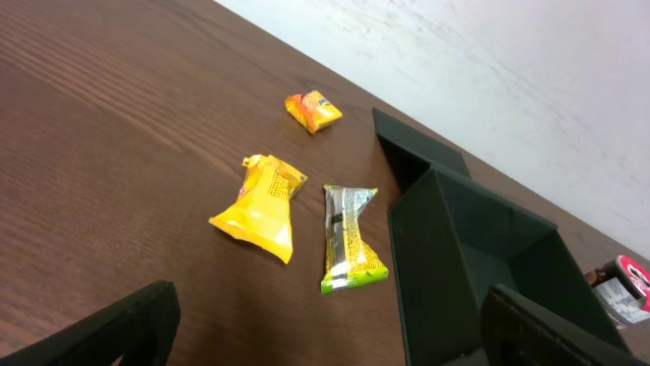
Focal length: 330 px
Input: Compute the depth of point (124, 21) in camera coordinates.
A. 197 mm
B. 388 mm
C. 100 mm
D. 51 mm
Output: B
Input: At what distance from the camera does point (189, 351) appear?
A. 353 mm
B. 200 mm
Output: B
Input: What depth would a depth sensor at the camera report for point (596, 242)?
A. 982 mm
B. 687 mm
C. 481 mm
Output: B
Input: How far off is point (401, 220) from whoever took this picture?
A. 240 mm
B. 363 mm
Output: B
